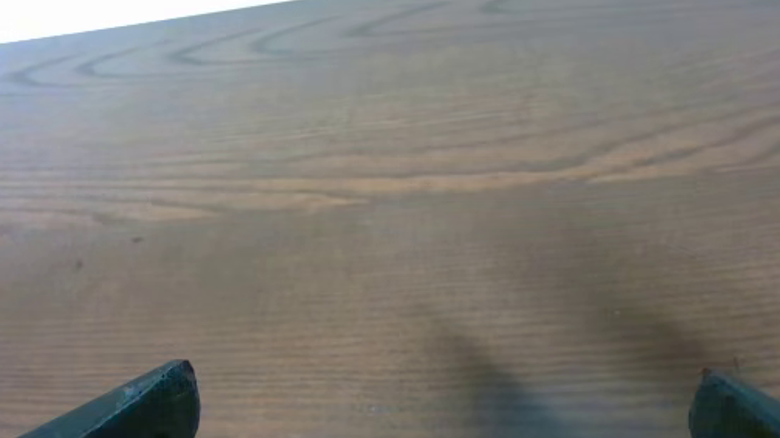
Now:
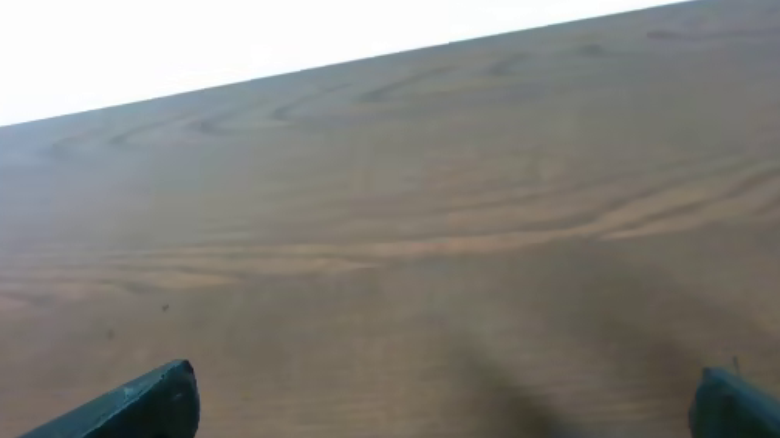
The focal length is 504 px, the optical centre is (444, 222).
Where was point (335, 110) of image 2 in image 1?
[319, 44]
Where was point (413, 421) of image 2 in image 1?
[390, 357]
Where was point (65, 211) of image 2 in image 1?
[32, 139]
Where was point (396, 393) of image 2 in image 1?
[374, 330]
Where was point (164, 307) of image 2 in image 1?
[136, 239]
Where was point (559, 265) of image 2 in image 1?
[546, 207]
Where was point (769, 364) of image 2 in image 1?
[753, 310]
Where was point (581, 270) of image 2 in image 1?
[568, 212]
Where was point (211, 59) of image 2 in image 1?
out of view
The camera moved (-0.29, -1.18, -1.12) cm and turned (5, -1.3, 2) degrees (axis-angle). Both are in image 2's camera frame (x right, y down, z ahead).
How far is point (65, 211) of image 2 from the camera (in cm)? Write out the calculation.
Match in image 1: (32, 139)
Lens distortion: small
With the camera's turn undone = (32, 139) rotated by (-5, 1.3, -2) degrees = (53, 198)
Shift in y = 198 − 211 = -13 px
Pixels from centre = 198 − 222 = -24 px
Depth = (focal length × move down − pixels from centre × move ahead) ÷ shift = (504 × (-1.18) − (-24) × (-1.12)) ÷ (-13) = (-594.72 − 26.88) ÷ (-13) = -621.6 ÷ (-13) = 47.8 cm
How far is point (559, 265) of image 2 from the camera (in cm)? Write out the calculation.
Match in image 1: (546, 207)
Lens distortion: small
With the camera's turn undone = (546, 207) rotated by (-5, 1.3, -2) degrees = (558, 247)
Shift in y = 247 − 265 = -18 px
Pixels from centre = 247 − 222 = 25 px
Depth = (focal length × move down − pixels from centre × move ahead) ÷ shift = (504 × (-1.18) − 25 × (-1.12)) ÷ (-18) = (-594.72 − (-28)) ÷ (-18) = -566.72 ÷ (-18) = 31.5 cm
